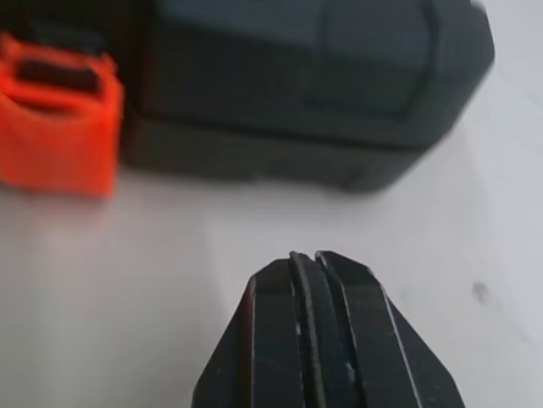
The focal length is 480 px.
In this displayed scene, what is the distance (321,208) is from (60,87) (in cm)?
9.0

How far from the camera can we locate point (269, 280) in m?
0.075

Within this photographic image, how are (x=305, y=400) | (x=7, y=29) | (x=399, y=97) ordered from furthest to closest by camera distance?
1. (x=399, y=97)
2. (x=7, y=29)
3. (x=305, y=400)

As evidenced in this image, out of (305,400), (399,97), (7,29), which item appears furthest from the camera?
(399,97)

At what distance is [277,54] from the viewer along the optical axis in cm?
11.2

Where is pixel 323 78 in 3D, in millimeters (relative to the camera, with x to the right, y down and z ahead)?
(13, -32, 122)

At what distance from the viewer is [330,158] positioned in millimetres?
149

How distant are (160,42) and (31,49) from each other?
0.089ft

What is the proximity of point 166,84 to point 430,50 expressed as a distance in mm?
70

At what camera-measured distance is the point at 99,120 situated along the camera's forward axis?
10.4 cm

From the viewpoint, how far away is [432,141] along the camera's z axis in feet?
0.505

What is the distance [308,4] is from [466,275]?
0.120 m

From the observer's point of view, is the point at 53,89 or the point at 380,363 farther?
the point at 53,89

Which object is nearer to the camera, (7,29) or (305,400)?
(305,400)

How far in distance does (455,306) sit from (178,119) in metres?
0.118

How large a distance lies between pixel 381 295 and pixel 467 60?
0.299 feet

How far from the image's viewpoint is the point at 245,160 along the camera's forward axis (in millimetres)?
142

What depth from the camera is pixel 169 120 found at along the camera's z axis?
0.121 meters

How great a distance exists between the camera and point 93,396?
0.105 metres

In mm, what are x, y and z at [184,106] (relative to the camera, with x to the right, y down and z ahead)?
(-21, -24, 118)

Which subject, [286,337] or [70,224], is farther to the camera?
[70,224]

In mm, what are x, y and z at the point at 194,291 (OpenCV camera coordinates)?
(-21, 23, 128)

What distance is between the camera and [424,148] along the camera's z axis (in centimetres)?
15.6
